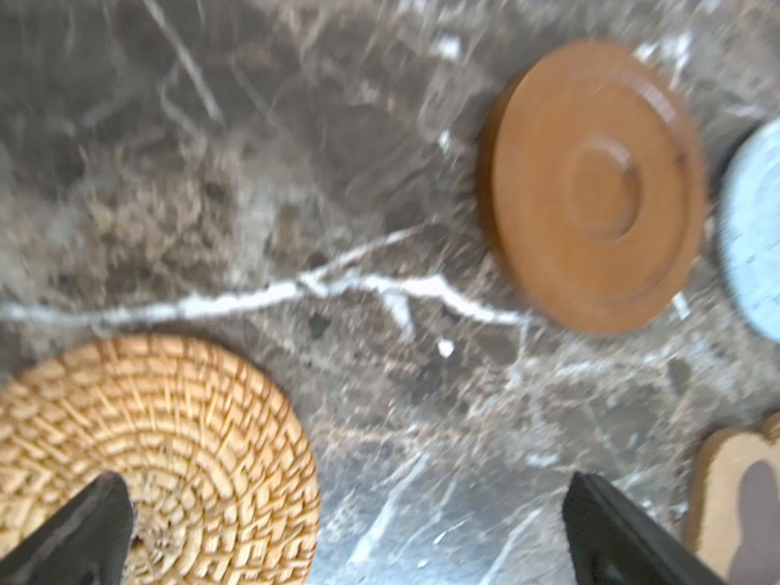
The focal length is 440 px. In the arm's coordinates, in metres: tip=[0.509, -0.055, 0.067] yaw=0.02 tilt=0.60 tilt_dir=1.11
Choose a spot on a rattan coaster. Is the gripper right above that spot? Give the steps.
Rattan coaster: at (155, 408)
Going straight down, the gripper lands at: (298, 429)
Gap right in the image ≈ -0.043 m
Gap up in the image ≈ 0.010 m
Image right, in the arm's axes = (cos(yaw), sin(yaw)) = (cos(0.02), sin(0.02)) = (1.000, 0.020)
Image up, in the arm's axes = (-sin(yaw), cos(yaw)) = (-0.020, 1.000)
Move = gap right × image right + gap up × image up = -0.043 × (1.000, 0.020) + 0.010 × (-0.020, 1.000) = (-0.043, 0.009) m
Goal = tip + move = (0.509, -0.055) + (-0.043, 0.009) = (0.466, -0.046) m
Length of the move = √((-0.043)² + 0.009²) = 0.044 m
Lined up (within 0.02 m)? 0.044 ≥ 0.02, so no
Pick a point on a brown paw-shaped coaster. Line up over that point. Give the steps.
Brown paw-shaped coaster: at (773, 513)
Going straight down, the gripper lands at: (298, 429)
Gap right in the image ≈ 0.226 m
Gap up in the image ≈ -0.059 m
Image right, in the arm's axes = (cos(yaw), sin(yaw)) = (cos(0.02), sin(0.02)) = (1.000, 0.020)
Image up, in the arm's axes = (-sin(yaw), cos(yaw)) = (-0.020, 1.000)
Move = gap right × image right + gap up × image up = 0.226 × (1.000, 0.020) + (-0.059) × (-0.020, 1.000) = (0.227, -0.054) m
Goal = tip + move = (0.509, -0.055) + (0.227, -0.054) = (0.736, -0.109) m
Length of the move = √(0.227² + (-0.054)²) = 0.233 m
Lined up already (within 0.02 m)? 0.233 ≥ 0.02, so no
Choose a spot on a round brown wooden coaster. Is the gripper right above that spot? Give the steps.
Round brown wooden coaster: at (589, 162)
Going straight down, the gripper lands at: (298, 429)
Gap right in the image ≈ 0.119 m
Gap up in the image ≈ 0.089 m
Image right, in the arm's axes = (cos(yaw), sin(yaw)) = (cos(0.02), sin(0.02)) = (1.000, 0.020)
Image up, in the arm's axes = (-sin(yaw), cos(yaw)) = (-0.020, 1.000)
Move = gap right × image right + gap up × image up = 0.119 × (1.000, 0.020) + 0.089 × (-0.020, 1.000) = (0.117, 0.091) m
Goal = tip + move = (0.509, -0.055) + (0.117, 0.091) = (0.626, 0.036) m
Length of the move = √(0.117² + 0.091²) = 0.148 m
Lined up (within 0.02 m)? 0.148 ≥ 0.02, so no
